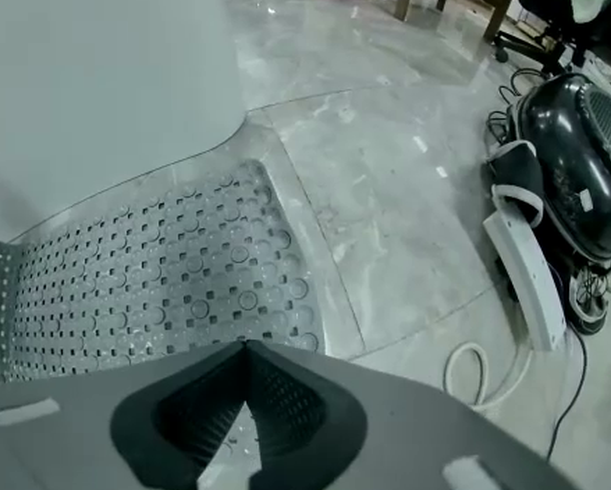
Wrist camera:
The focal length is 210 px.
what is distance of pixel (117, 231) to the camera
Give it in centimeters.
22.7 cm.
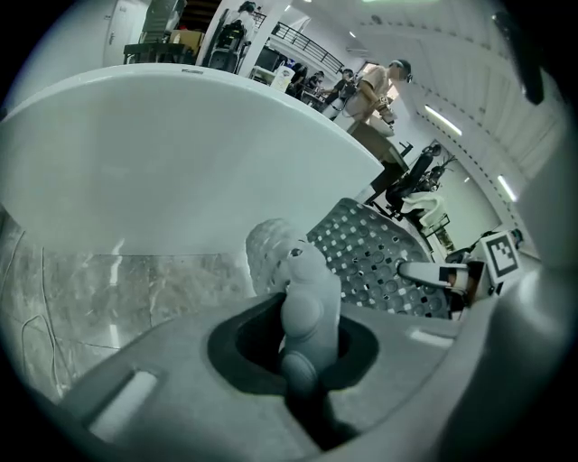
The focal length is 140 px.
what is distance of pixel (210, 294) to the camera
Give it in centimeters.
29.1 cm.
